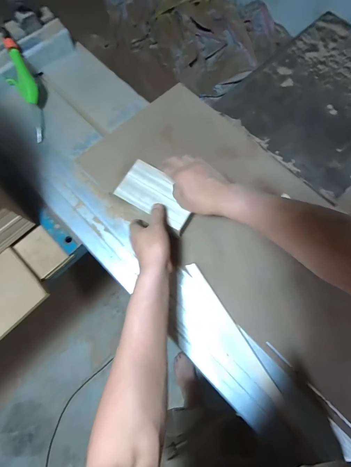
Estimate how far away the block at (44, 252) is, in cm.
55.0
